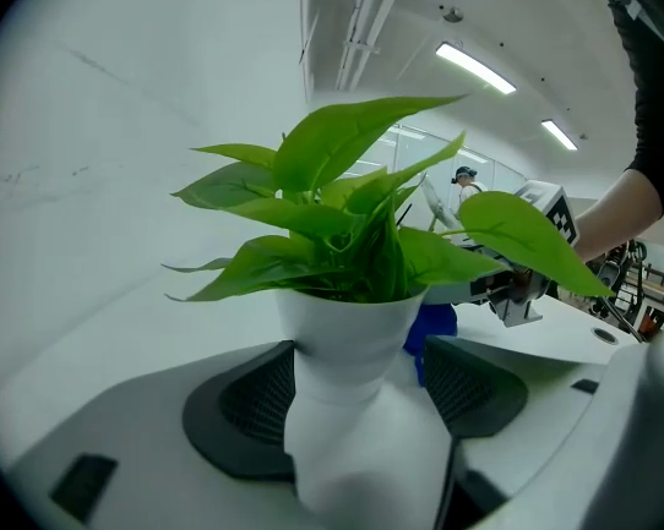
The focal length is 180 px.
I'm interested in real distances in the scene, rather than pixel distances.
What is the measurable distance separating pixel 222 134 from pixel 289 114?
926mm

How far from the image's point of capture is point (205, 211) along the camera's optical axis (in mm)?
430

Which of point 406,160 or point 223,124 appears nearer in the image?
point 223,124

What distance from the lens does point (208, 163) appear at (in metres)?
0.399

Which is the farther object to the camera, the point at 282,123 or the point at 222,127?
the point at 282,123

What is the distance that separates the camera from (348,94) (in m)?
1.841

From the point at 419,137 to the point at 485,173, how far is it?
1.346m

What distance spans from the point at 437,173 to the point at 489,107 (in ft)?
5.595

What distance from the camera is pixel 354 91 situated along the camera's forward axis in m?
1.823

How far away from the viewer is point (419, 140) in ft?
6.783

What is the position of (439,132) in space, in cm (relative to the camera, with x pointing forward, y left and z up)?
(202.6, -149.5, 192.2)

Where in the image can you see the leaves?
(331, 145)

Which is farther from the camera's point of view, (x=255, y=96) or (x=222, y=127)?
(x=255, y=96)

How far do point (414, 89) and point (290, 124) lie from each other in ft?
6.913

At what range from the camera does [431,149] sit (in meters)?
2.111

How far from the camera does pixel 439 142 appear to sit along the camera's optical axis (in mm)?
2075

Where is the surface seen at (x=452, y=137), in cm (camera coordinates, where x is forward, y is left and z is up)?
(204.4, -174.4, 190.9)

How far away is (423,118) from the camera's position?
6.427 feet
